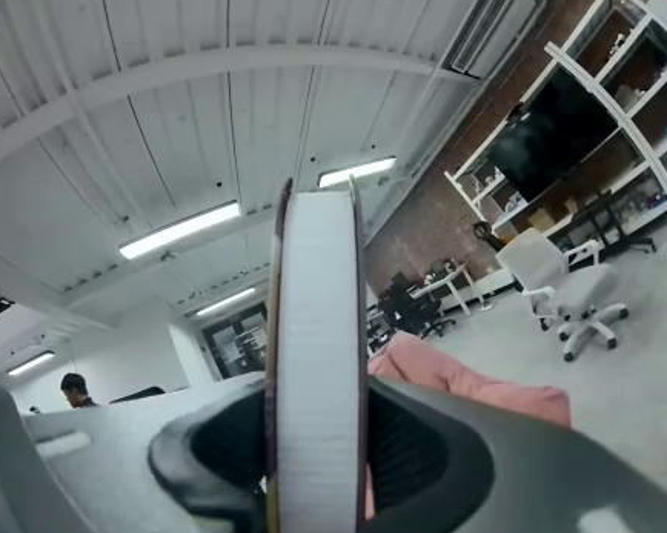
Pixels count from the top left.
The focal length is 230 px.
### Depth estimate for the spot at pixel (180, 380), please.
About 3075 millimetres.

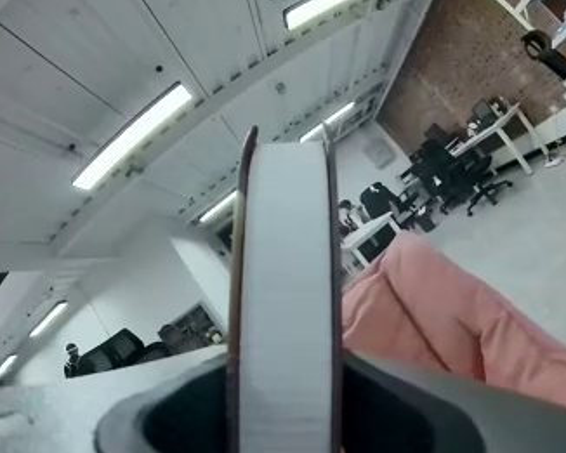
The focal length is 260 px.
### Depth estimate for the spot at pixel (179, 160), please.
About 3414 millimetres.

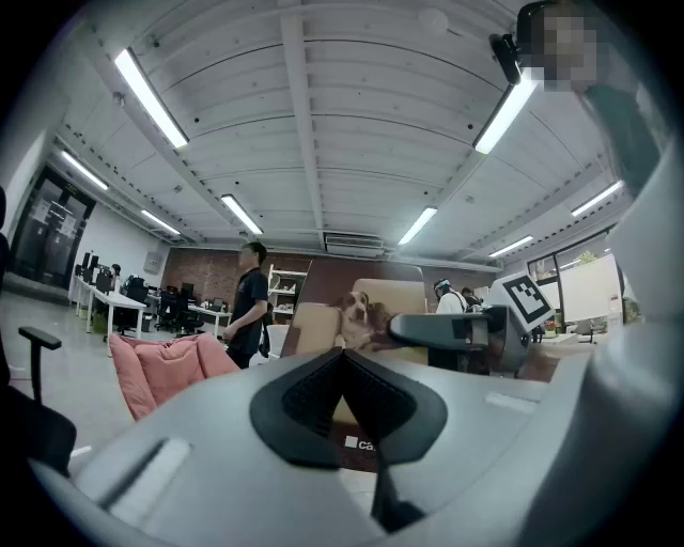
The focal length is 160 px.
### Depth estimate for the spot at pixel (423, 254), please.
About 4435 millimetres.

